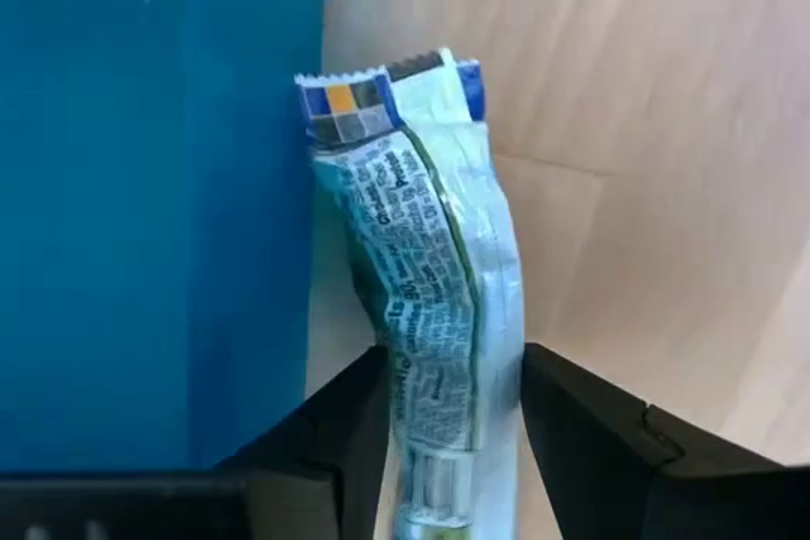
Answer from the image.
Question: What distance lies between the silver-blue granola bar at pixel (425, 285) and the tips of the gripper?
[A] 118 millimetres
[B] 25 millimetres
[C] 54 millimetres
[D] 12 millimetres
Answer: B

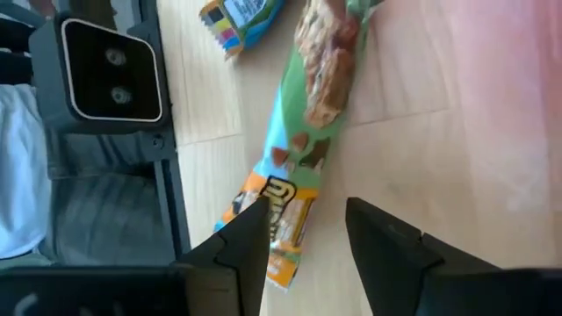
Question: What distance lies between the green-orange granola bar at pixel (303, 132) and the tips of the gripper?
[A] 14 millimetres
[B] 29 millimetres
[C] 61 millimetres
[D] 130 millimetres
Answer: B

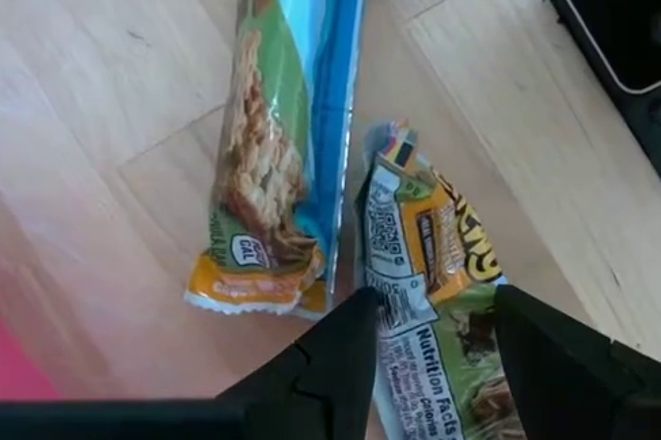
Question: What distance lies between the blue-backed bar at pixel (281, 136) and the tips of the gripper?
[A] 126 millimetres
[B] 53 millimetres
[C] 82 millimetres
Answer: B

